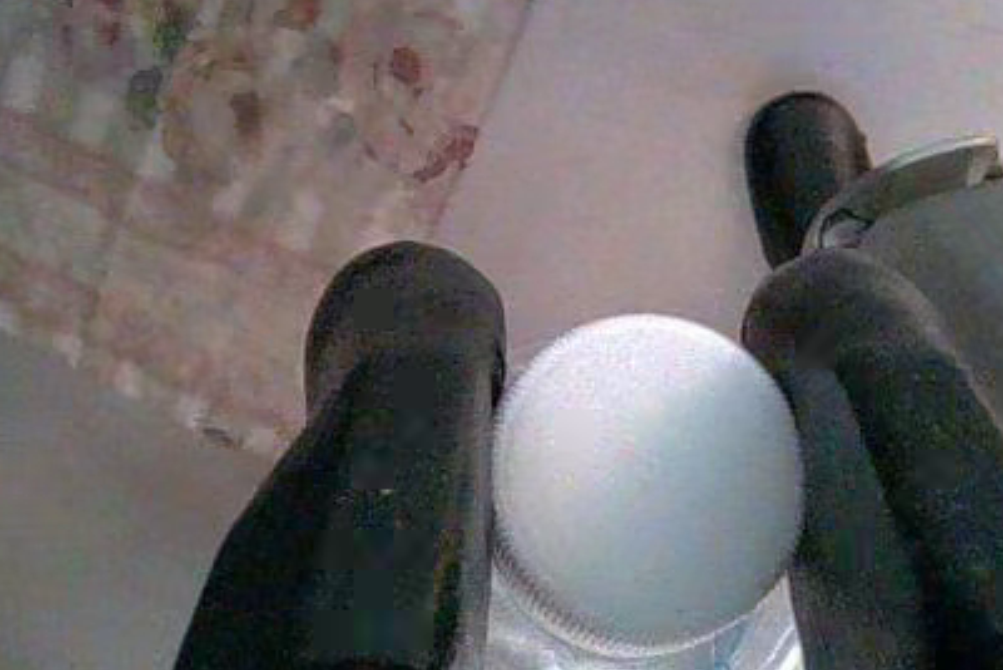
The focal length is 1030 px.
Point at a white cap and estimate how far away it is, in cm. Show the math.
Location: (645, 455)
Opposite edges: (648, 314), (648, 648)
Size in the image = 648 - 314 = 334 px
Physical size ~ 2.7 cm
Depth = focal length * physical size / size in the image = 1030 * 2.7 / 334 = 8.3 cm
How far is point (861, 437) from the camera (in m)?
0.076
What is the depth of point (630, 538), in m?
0.080
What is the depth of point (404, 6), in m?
0.623
